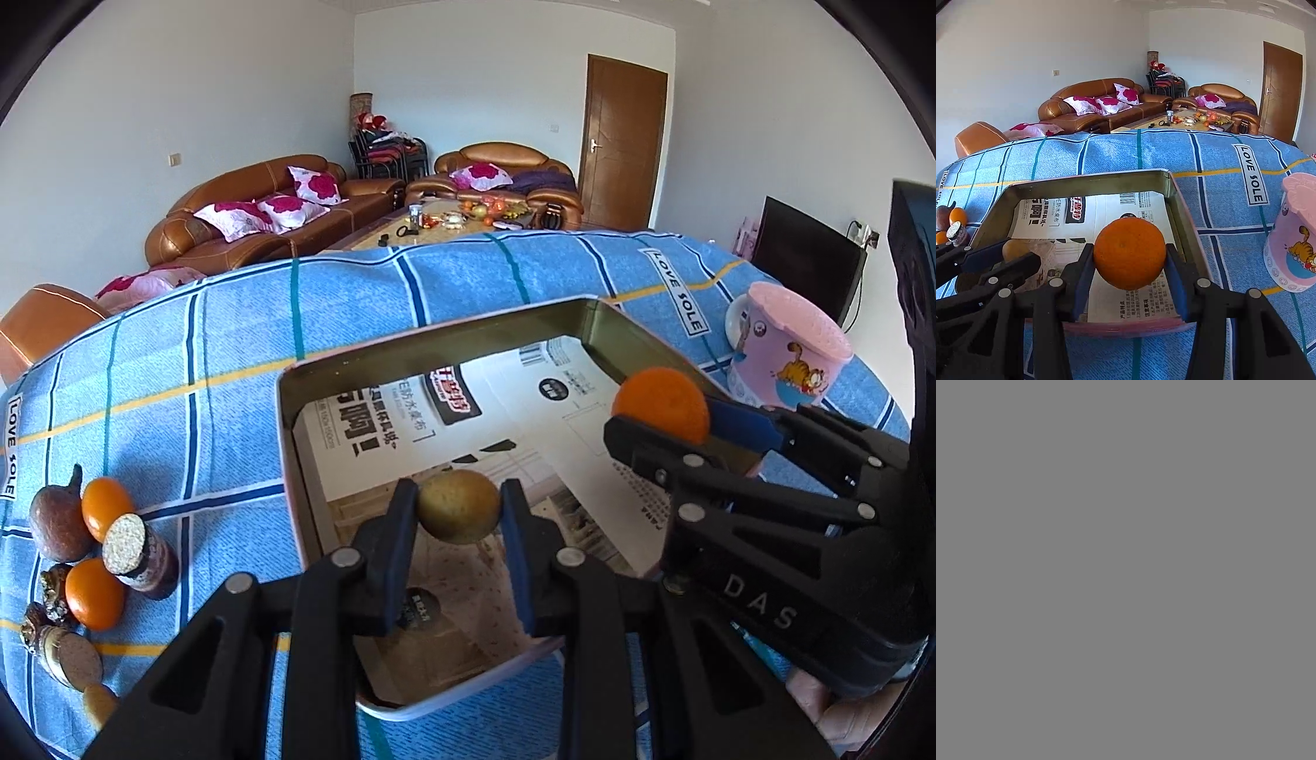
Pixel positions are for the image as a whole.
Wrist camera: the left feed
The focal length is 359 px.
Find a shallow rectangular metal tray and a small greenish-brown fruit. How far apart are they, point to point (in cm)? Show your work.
Shallow rectangular metal tray: at (434, 346), depth ≈ 19.1 cm
Small greenish-brown fruit: at (459, 506), depth ≈ 10.4 cm
Gap in the image plane ≈ 6.3 cm
Depth gap = 19.1 − 10.4 = 8.7 cm
Distance = √(gap in the image plane² + depth gap²) = √(6.3² + 8.7²) = 10.7 cm
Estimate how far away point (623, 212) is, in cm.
339.4
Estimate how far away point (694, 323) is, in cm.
25.9
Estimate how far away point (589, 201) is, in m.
3.408
